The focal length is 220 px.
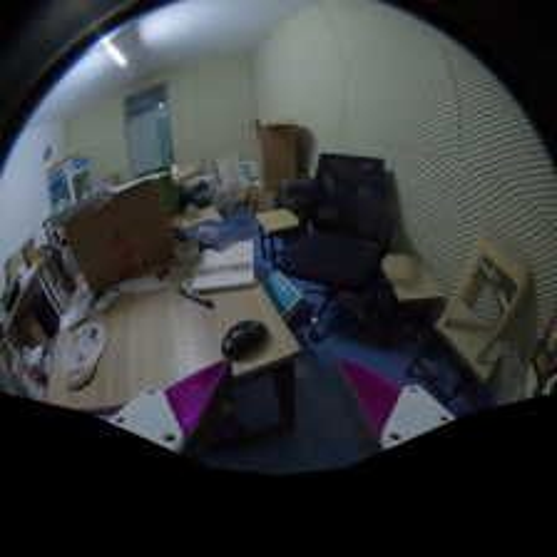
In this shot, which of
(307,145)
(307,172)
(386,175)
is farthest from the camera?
(307,172)

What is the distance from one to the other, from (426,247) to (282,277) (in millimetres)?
945

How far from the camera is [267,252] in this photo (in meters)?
2.114

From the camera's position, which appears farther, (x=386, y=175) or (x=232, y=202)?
(x=232, y=202)

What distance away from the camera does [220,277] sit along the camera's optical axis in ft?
1.984

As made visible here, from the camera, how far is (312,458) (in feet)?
2.316

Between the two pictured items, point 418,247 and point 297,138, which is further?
point 297,138

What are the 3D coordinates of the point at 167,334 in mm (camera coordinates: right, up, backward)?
(-268, -136, -464)

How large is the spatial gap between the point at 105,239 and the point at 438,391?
1671 millimetres

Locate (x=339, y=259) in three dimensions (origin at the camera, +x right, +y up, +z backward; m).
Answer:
(0.328, 0.098, -1.147)

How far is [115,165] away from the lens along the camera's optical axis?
260.7cm

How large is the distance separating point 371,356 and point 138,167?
13.891 ft

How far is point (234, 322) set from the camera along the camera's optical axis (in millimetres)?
487

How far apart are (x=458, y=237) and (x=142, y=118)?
4475mm

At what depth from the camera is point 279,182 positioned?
1896 mm

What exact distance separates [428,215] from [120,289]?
1525mm

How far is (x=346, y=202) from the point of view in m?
1.327

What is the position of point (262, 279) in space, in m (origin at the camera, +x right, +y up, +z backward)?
(-0.137, -0.015, -1.808)

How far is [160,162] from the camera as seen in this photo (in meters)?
2.996

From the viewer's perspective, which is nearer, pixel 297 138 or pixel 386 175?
pixel 386 175

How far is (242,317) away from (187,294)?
0.595 feet

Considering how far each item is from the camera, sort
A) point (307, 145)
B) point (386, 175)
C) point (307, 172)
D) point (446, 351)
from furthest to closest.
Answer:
point (307, 172) → point (307, 145) → point (386, 175) → point (446, 351)

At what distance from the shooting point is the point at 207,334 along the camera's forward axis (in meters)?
0.461
